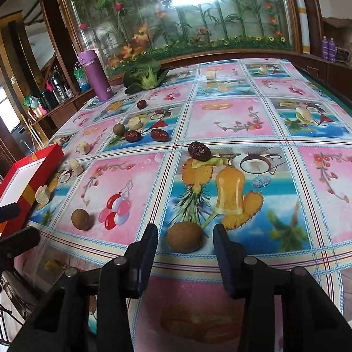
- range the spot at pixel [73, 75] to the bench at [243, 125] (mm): 1728
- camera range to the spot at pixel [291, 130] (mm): 188
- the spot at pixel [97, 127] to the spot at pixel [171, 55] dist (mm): 1144
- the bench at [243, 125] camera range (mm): 219
